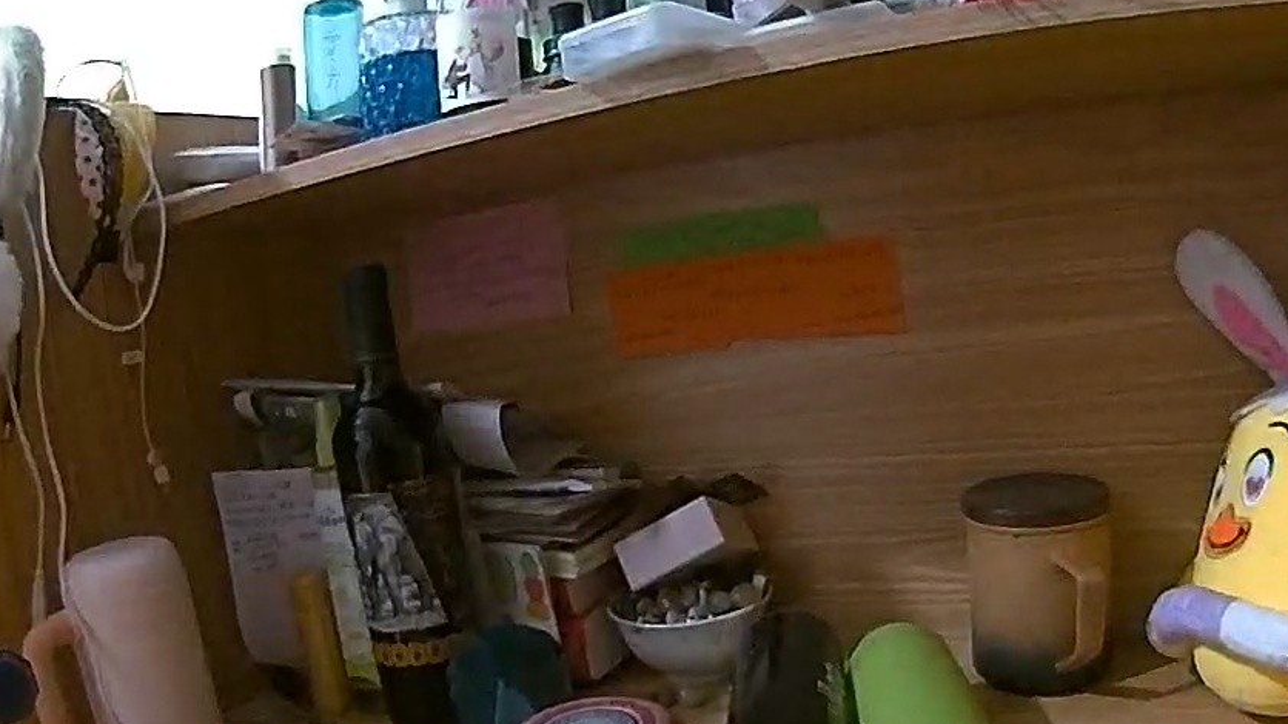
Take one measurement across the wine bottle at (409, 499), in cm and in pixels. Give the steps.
Physical size ~ 7.1 cm
Edge pixels: (346, 512), (458, 490)
Size in pixels = sqrt((458 - 346)**2 + (512 - 490)**2) = 114 px
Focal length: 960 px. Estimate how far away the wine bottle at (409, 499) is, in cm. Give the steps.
Depth = focal length * physical size / size in pixels = 960 * 7.1 / 114 = 59.8 cm
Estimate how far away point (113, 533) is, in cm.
55.6
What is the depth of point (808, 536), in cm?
66.2
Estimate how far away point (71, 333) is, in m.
0.521
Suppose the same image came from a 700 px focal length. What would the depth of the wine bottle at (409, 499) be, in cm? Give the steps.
Depth = focal length * physical size / size in pixels = 700 * 7.1 / 114 = 43.6 cm
